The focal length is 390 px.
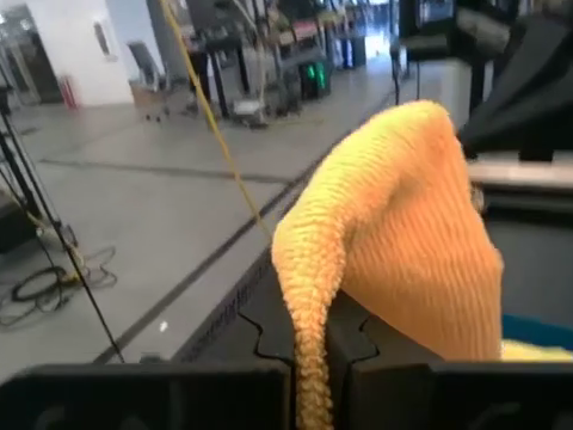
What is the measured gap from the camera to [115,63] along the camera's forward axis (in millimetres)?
5506

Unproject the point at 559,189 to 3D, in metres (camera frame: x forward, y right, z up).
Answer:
(0.516, 0.347, 0.033)

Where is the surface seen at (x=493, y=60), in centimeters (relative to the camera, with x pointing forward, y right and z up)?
(26.8, 13.8, 10.3)

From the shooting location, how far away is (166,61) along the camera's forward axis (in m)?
5.60

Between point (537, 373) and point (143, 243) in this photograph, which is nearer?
point (537, 373)

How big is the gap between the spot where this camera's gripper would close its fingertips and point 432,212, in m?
0.05

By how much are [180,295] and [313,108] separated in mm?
3381

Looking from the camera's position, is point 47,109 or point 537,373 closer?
point 537,373

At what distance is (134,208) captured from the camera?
112.26 inches

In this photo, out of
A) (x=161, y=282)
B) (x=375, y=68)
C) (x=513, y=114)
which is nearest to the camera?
(x=513, y=114)

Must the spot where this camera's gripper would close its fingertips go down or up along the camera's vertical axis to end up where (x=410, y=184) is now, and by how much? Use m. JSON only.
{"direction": "up", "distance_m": 0.029}

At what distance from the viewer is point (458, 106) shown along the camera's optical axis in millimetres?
1934

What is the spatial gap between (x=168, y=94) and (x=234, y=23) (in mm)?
1906

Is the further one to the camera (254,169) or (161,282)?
(254,169)

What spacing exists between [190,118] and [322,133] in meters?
2.16

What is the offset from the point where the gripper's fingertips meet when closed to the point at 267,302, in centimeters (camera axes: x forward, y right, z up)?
(-2.9, -0.6, 0.2)

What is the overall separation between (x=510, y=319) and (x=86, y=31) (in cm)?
642.3

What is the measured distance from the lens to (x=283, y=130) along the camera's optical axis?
4.03 m

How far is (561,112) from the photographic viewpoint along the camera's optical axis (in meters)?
0.21

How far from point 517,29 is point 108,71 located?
6309 millimetres

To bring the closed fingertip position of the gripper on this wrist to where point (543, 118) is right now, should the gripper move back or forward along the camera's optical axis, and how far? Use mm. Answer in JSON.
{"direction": "forward", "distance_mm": 97}

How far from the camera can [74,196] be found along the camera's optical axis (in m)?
3.25

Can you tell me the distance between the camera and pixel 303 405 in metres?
0.07

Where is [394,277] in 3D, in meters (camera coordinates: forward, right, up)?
(0.111, 0.030, -0.018)

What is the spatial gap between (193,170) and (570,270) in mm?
3229

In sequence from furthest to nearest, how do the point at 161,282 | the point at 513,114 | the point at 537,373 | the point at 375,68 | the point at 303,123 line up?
1. the point at 375,68
2. the point at 303,123
3. the point at 161,282
4. the point at 513,114
5. the point at 537,373

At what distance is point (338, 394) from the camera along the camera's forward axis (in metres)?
0.07
